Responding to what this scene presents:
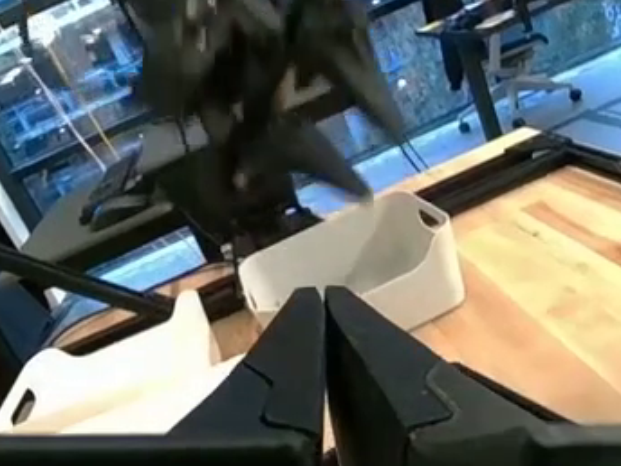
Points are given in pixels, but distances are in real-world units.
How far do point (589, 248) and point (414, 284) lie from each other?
0.175 metres

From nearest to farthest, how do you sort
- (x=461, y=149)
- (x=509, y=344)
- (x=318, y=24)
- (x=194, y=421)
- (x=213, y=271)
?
(x=194, y=421) < (x=318, y=24) < (x=509, y=344) < (x=213, y=271) < (x=461, y=149)

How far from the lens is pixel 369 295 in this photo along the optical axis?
0.516 meters

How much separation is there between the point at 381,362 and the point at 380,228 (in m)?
0.581

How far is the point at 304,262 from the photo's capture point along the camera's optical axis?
637 millimetres

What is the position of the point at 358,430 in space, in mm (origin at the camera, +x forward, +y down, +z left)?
(80, 27, -6)

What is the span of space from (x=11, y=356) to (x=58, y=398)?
165 mm

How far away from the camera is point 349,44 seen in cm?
33.6

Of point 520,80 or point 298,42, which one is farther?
point 520,80

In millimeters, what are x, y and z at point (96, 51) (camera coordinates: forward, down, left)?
(3428, -1111, 1311)

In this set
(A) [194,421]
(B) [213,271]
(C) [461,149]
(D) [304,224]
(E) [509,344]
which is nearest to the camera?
(A) [194,421]

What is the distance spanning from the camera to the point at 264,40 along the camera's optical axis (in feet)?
1.081

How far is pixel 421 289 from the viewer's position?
53.1cm

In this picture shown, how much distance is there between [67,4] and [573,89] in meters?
3.077

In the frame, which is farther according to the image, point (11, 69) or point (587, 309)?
point (11, 69)

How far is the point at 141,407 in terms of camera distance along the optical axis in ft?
1.483

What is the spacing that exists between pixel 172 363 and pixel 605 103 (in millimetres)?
3502

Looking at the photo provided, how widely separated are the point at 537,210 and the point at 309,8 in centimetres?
43.3

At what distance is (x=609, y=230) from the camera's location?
1.888 feet

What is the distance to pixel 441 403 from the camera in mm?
65

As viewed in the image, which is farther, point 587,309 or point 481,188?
point 481,188

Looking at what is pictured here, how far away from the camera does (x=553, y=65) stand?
3700mm

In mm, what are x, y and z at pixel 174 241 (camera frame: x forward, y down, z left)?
(1135, 15, 270)
